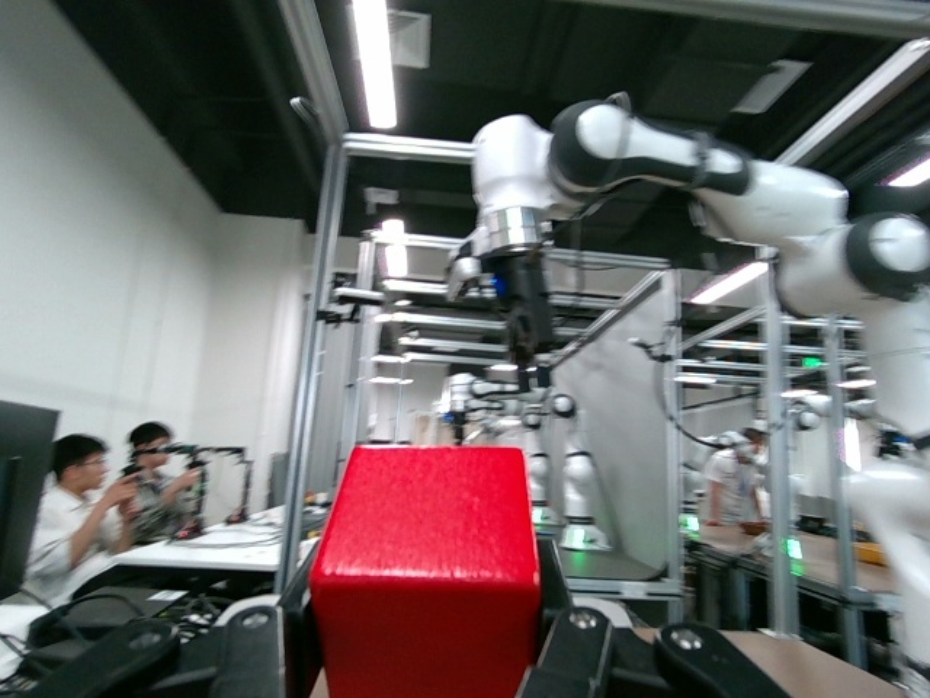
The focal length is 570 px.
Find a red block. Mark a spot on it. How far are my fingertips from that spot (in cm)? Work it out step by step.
Where the fingertips would meet: pixel (434, 567), depth ≈ 16.4 cm
Red block: pixel (425, 575), depth ≈ 11.5 cm
Forward = object depth - fingertip depth = 11.5 - 16.4 = -4.9 cm
Right of the fingertips ≈ 0.1 cm
Down from the fingertips ≈ -1.7 cm
Distance = √(forward² + right² + down²) = √((-4.9)² + 0.1² + (-1.7)²) = 5.2 cm
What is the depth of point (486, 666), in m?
0.120
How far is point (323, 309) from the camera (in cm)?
137.5
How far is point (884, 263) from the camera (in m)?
0.697
